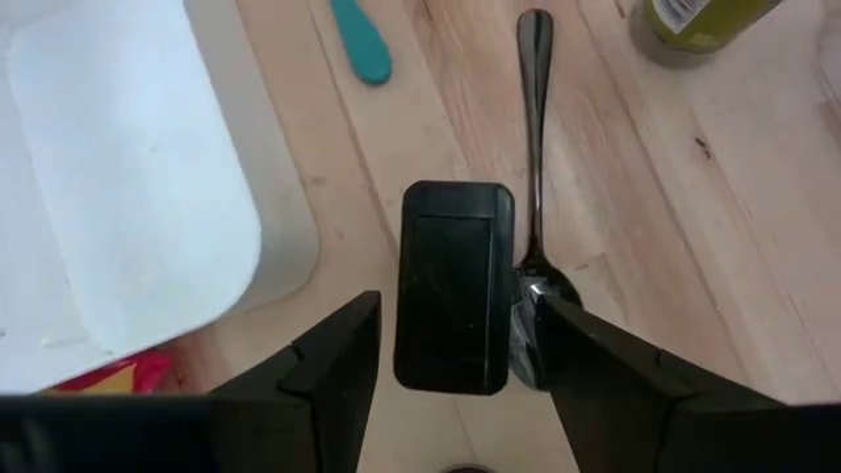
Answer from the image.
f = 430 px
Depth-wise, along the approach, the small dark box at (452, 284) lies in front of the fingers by 0.006 m.
